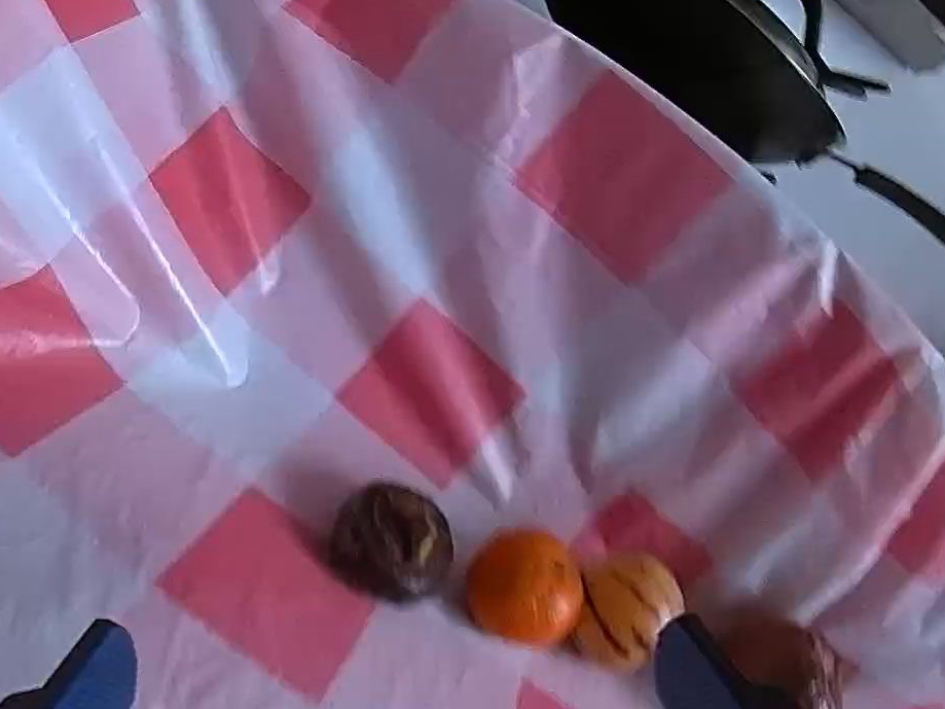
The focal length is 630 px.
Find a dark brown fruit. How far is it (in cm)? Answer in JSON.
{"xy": [393, 540], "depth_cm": 19.2}
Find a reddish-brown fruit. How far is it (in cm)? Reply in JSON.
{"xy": [782, 659], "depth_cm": 21.2}
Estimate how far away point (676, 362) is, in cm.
21.5
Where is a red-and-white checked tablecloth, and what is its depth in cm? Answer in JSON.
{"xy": [10, 368], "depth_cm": 17.9}
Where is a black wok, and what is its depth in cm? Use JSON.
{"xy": [689, 44], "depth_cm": 35.0}
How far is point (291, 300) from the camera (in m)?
0.240
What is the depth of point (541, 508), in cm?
25.7
